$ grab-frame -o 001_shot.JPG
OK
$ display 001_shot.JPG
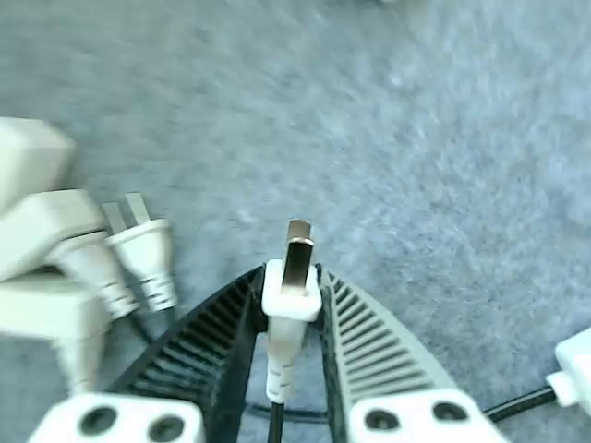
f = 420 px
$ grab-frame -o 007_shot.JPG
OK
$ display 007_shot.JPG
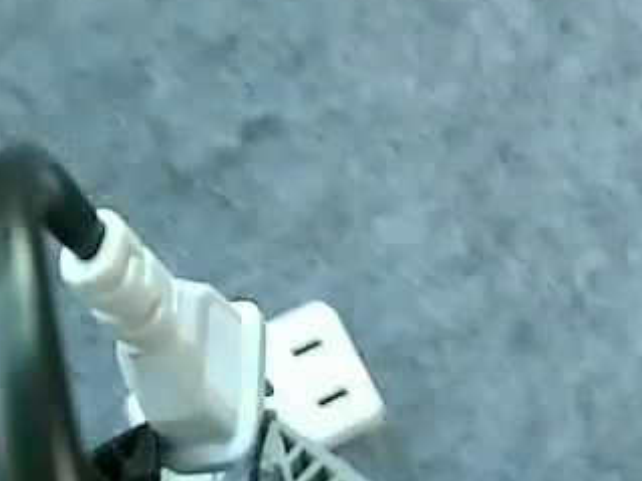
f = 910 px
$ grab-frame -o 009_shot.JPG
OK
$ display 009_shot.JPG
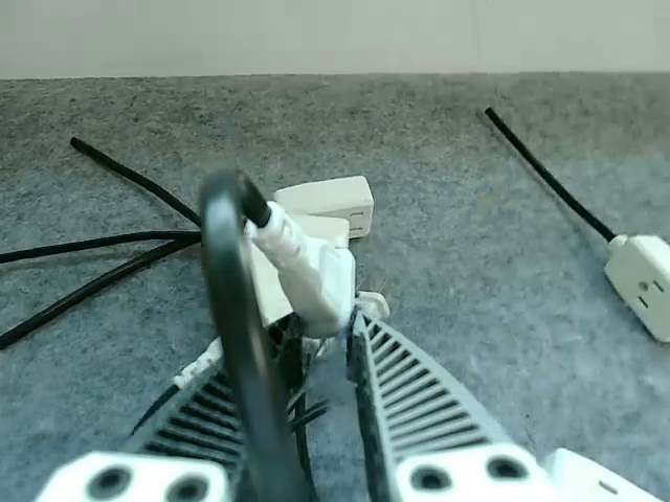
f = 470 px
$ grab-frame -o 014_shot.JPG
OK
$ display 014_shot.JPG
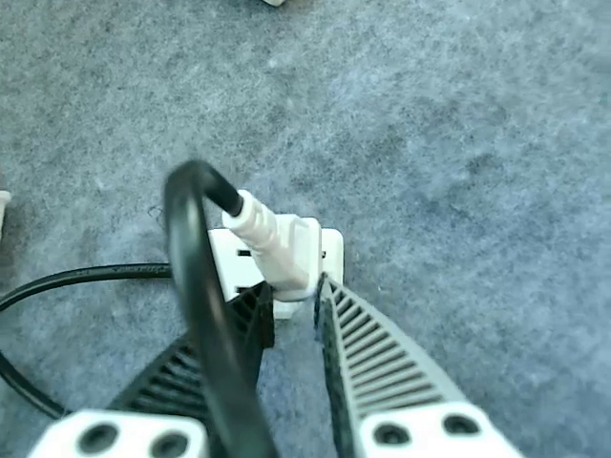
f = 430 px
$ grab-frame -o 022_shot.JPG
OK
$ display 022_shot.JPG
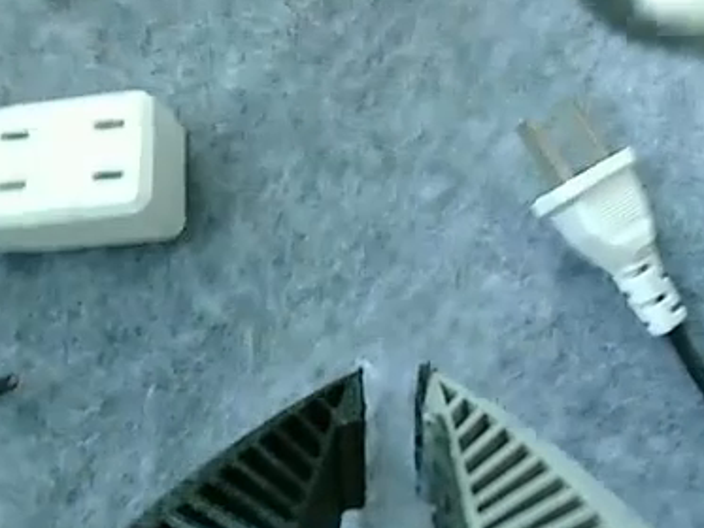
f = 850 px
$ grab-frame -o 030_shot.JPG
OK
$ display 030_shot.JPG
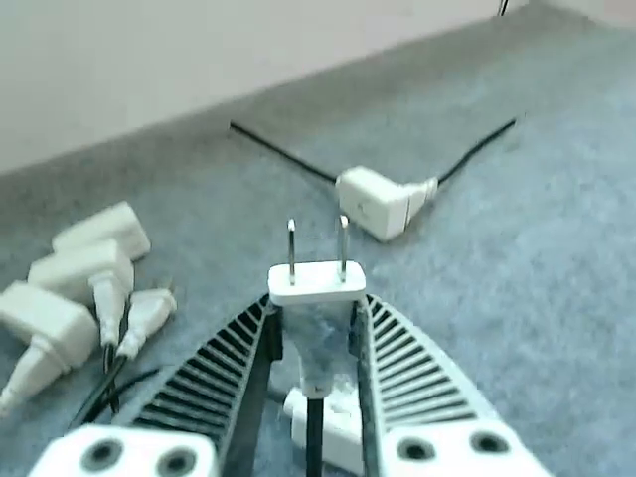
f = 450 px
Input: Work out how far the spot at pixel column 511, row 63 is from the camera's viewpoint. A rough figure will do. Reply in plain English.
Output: Depth: 481 mm.
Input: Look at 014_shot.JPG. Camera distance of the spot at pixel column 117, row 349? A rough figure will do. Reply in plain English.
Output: 145 mm.
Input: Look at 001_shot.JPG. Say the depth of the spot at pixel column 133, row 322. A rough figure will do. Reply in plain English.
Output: About 182 mm.
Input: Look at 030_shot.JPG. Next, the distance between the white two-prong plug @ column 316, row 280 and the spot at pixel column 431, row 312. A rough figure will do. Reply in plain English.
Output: The distance is about 144 mm.
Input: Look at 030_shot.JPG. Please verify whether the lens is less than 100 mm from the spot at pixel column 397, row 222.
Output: no
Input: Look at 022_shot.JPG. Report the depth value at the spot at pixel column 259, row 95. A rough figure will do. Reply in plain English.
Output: Roughly 199 mm from the viewpoint.
